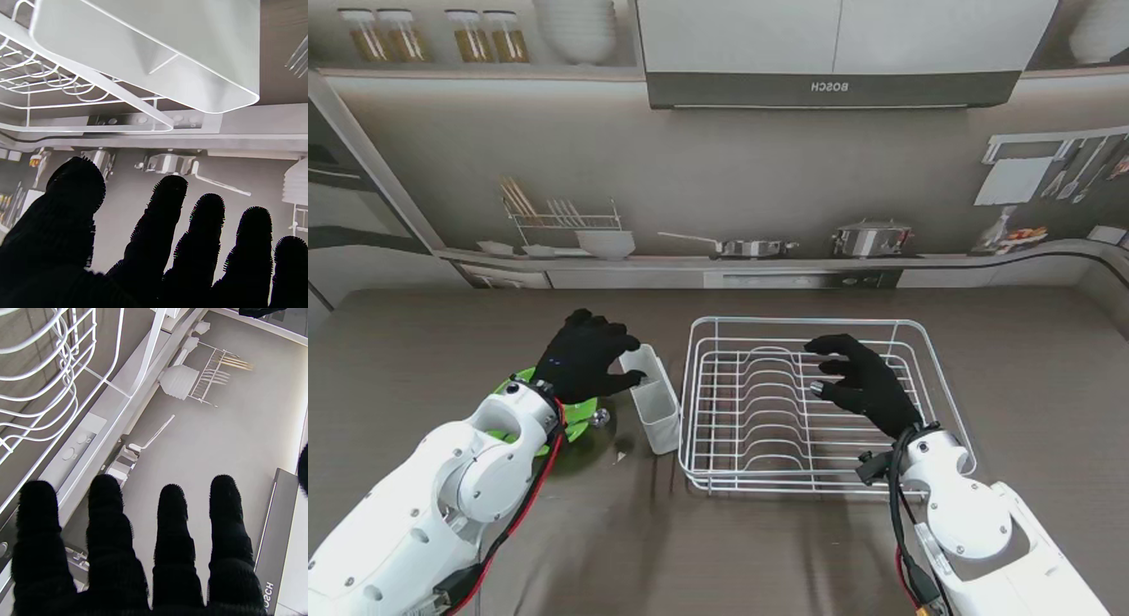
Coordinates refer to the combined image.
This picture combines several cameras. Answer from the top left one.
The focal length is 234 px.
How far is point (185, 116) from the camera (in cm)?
51.8
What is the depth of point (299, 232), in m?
0.35
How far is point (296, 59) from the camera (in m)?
0.15
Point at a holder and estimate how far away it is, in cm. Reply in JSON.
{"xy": [160, 55], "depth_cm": 17.6}
